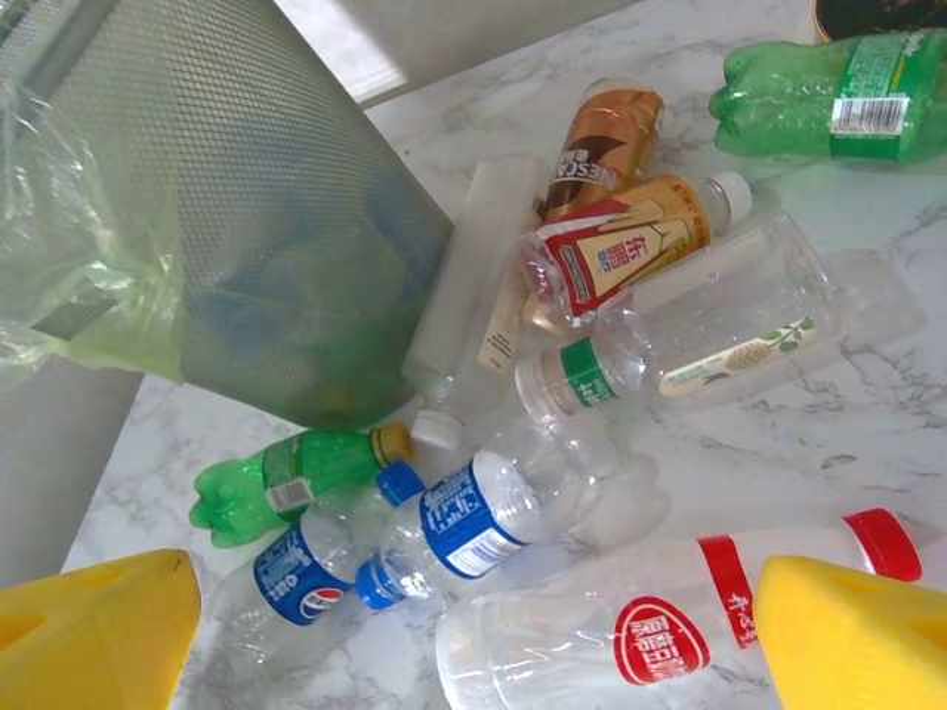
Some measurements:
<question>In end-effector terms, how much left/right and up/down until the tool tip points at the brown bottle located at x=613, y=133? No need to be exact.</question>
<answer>Getting the TCP in line with the brown bottle located at x=613, y=133 takes 8 cm to the right and 5 cm up.</answer>
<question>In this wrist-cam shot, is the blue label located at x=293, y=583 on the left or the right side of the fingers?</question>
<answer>With respect to the fingers, the blue label located at x=293, y=583 is located on the left.</answer>
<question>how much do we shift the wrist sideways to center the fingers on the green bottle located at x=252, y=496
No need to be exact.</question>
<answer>The horizontal offset in the image from the tool tip to the green bottle located at x=252, y=496 is 15 cm to the left.</answer>
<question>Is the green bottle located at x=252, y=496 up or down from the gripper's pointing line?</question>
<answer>To aim directly at the green bottle located at x=252, y=496, the end effector must shift, in its own frame, down.</answer>
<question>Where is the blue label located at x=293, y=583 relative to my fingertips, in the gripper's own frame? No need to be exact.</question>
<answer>Using the gripper's own axes, the move from the fingertips to the blue label located at x=293, y=583 is 11 cm to the left, 20 cm down and 19 cm forward.</answer>
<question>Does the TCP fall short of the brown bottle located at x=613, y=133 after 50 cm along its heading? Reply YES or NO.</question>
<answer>NO</answer>
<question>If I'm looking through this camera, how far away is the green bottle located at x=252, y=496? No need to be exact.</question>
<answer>The depth of the green bottle located at x=252, y=496 is 40 cm.</answer>
